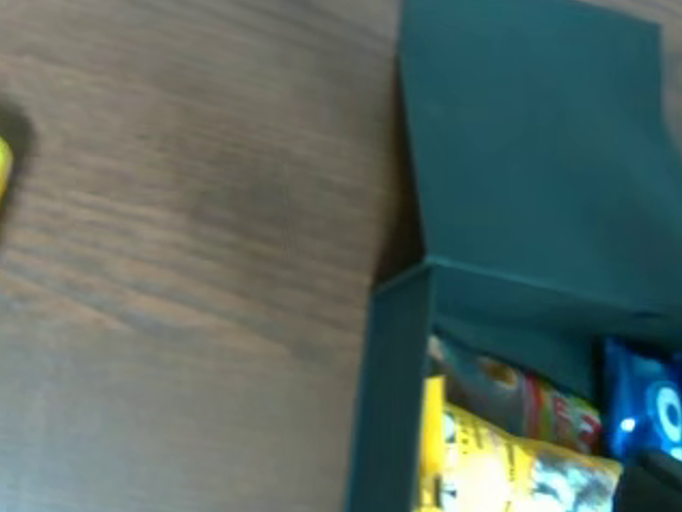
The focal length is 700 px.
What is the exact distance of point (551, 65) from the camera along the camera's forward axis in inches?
19.11

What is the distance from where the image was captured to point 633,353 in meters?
0.410

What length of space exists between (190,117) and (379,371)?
0.586ft

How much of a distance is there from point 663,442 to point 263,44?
1.047ft

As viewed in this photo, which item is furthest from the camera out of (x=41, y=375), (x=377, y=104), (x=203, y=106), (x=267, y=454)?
(x=377, y=104)

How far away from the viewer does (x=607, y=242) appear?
1.267 ft

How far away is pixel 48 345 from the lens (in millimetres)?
347

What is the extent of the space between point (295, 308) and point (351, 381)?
5.1 cm

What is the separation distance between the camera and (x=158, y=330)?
0.366m

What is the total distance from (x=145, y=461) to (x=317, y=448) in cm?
9.0

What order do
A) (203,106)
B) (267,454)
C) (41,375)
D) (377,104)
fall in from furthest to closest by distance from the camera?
(377,104) → (203,106) → (267,454) → (41,375)

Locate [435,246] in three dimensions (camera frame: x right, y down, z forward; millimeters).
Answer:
(44, -5, 338)

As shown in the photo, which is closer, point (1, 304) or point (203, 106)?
point (1, 304)

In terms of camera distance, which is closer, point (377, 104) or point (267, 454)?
point (267, 454)

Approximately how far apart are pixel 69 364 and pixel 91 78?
0.161 meters

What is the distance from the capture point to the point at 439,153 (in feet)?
1.268

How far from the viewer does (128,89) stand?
390mm

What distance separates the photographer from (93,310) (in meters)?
0.358

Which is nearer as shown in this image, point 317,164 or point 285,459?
point 285,459

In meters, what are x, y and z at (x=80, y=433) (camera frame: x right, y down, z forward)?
(-0.131, 0.089, 0.342)

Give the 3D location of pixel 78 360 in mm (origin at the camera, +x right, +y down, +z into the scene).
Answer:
(-135, 53, 350)

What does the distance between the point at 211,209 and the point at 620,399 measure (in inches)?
9.86

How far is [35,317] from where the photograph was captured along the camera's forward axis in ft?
1.141
